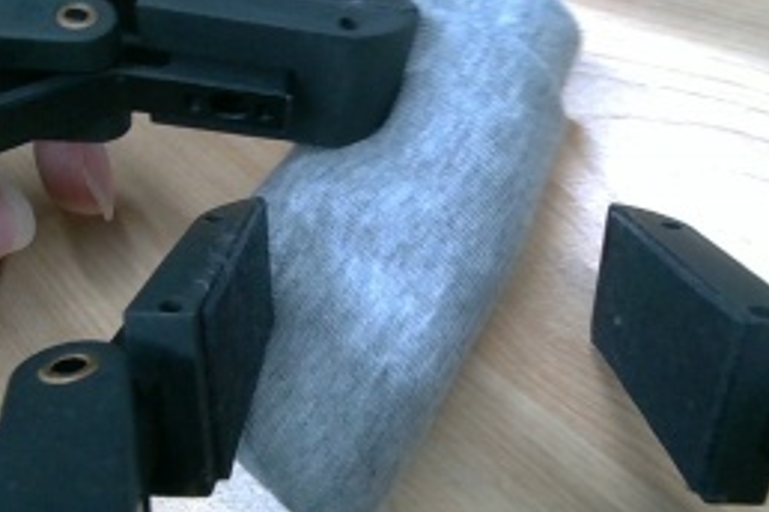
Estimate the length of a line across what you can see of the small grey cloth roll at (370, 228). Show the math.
Actual span ≈ 3.8 cm
Endpoints: (271, 175), (496, 297)
Apparent span = sqrt((496 - 271)^2 + (297 - 175)^2) = 256 px
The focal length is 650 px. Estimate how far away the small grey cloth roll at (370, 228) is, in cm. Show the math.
Distance = focal length * actual span / apparent span = 650 * 3.8 / 256 = 9.6 cm
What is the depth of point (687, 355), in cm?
7.0
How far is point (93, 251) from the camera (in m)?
0.15
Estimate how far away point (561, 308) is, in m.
0.11
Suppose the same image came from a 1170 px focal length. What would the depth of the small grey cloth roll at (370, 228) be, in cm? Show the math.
Distance = focal length * actual span / apparent span = 1170 * 3.8 / 256 = 17.4 cm
